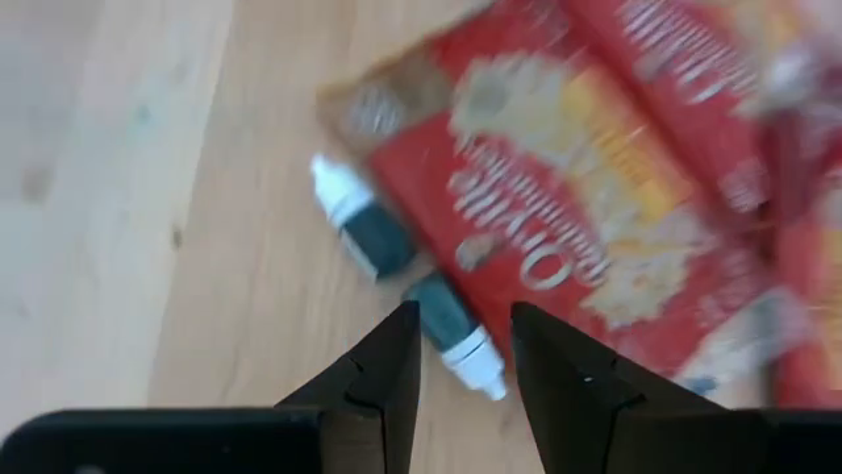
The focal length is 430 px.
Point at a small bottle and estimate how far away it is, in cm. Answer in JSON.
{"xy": [372, 232], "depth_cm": 14.7}
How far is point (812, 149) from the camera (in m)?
0.179
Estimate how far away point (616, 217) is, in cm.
16.2
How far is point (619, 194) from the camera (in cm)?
16.4
